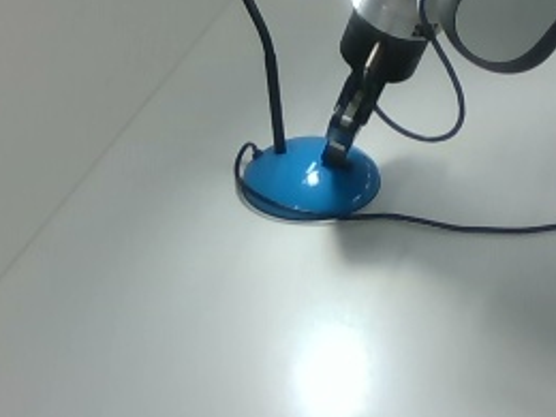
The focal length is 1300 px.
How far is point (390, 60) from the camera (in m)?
1.146
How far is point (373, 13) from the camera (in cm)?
111.6
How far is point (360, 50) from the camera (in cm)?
115.1
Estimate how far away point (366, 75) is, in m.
1.160
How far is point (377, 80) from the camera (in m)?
1.161
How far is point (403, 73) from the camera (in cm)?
116.2
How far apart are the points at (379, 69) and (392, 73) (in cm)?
1.3
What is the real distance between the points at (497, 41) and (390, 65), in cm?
17.8
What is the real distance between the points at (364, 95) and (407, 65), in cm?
4.7
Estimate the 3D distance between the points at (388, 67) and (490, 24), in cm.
18.3
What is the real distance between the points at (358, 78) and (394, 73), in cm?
3.3
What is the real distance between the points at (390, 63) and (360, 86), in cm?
3.7
